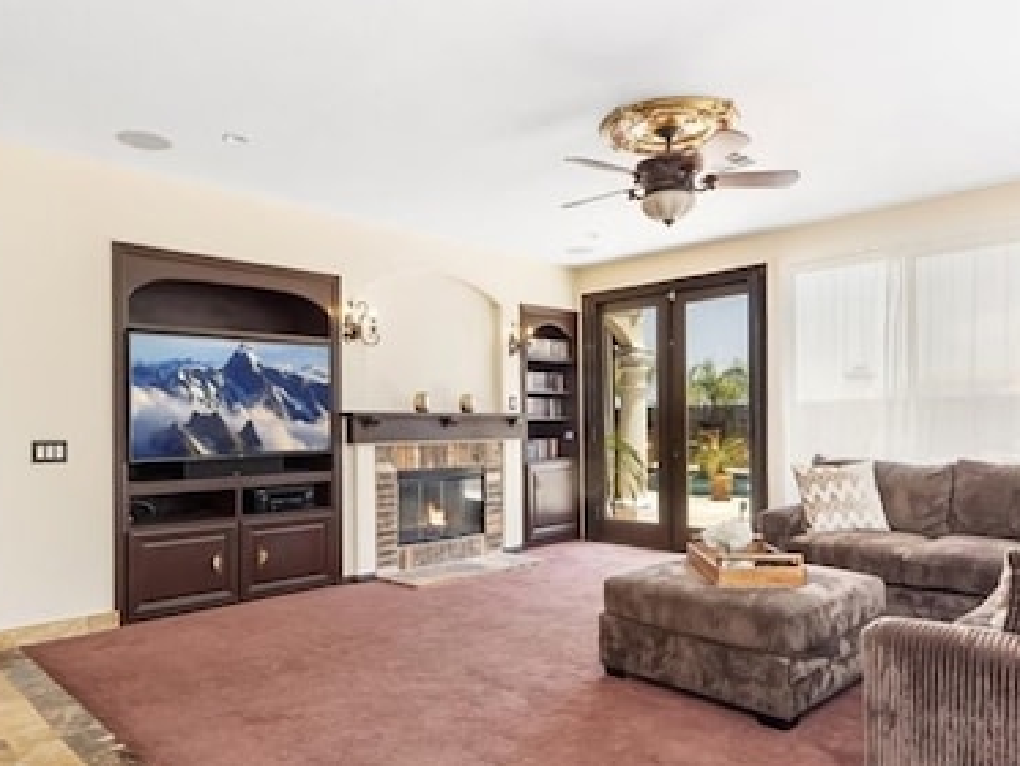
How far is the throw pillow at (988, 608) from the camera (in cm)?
233.1
